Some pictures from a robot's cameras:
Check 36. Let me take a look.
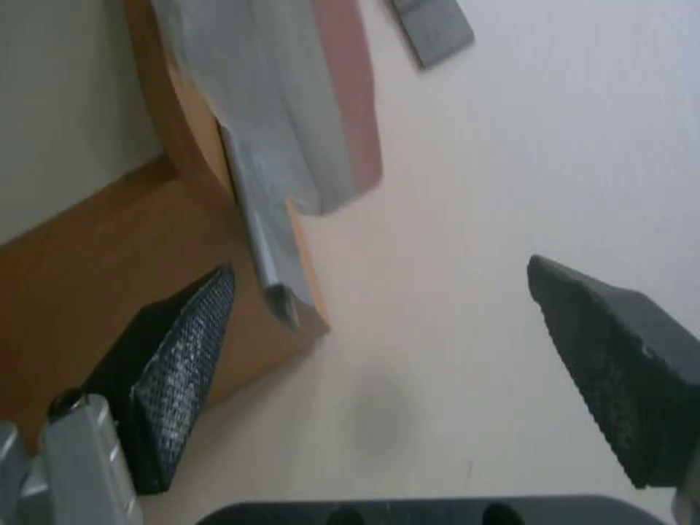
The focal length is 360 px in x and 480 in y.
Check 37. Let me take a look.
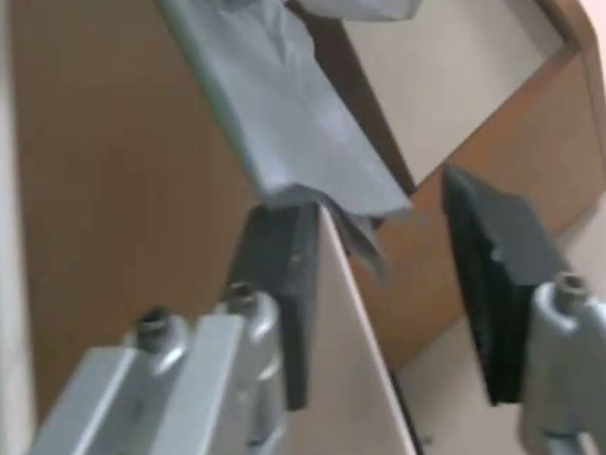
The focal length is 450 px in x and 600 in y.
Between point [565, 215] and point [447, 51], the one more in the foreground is point [447, 51].
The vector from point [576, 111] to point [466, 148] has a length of 113 mm.
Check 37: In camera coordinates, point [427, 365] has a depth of 684 mm.
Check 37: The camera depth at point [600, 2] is 586 mm.
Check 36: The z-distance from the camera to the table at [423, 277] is 438 mm.
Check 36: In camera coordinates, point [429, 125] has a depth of 488 mm.
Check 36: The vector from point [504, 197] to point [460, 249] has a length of 78 mm.
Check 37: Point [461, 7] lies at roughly 384 mm from the camera.
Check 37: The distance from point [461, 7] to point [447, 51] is 32 mm.
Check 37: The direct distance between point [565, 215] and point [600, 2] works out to 251 mm.
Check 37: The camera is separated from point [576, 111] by 374 mm.
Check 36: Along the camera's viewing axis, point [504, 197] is 448 mm out.
